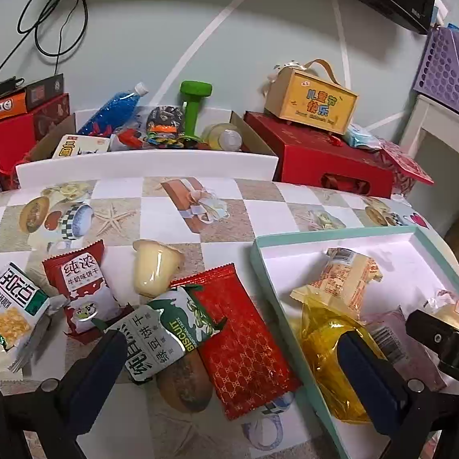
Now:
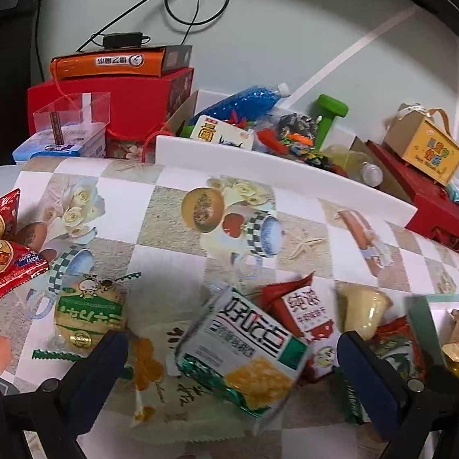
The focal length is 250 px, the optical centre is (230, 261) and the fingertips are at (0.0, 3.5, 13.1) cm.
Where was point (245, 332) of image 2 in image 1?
[8, 291]
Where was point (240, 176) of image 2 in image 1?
[75, 179]
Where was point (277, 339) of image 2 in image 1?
[27, 294]
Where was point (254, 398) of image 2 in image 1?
[7, 338]
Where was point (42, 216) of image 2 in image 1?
out of view
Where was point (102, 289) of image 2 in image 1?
out of view
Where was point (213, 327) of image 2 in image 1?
out of view
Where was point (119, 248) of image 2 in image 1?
out of view
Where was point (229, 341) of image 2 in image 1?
out of view
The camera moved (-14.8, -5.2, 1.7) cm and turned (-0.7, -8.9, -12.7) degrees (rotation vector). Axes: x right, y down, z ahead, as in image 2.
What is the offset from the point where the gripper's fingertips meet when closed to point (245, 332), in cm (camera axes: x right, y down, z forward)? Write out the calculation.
Same point in image 1: (8, 291)
Lens distortion: too large to triangulate
Depth by eye ≈ 13.1 cm
Right of the camera = (x − centre x) × depth ÷ focal length = (245 − 230) × 13.1 ÷ 250 = 0.8 cm
Down from the camera = (y − centre y) × depth ÷ focal length = (332 − 261) × 13.1 ÷ 250 = 3.7 cm
From the fingertips = (right, down, depth) − fingertips = (0.8, 3.7, 13.1) − (0.0, 3.5, 13.1) = (0.8, 0.2, 0.0) cm
If I closed now, would that point be between the fingertips? yes
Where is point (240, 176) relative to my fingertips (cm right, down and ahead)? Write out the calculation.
Same point in image 1: (75, 179)
Lens distortion: too large to triangulate
Depth by eye ≈ 29.8 cm
Right of the camera ≈ 1.2 cm
Down from the camera ≈ -10.7 cm
From the fingertips = (right, down, depth) − fingertips = (1.2, -10.7, 29.8) − (0.0, 3.5, 13.1) = (1.2, -14.2, 16.7) cm
If I closed now, would that point be between the fingertips? no
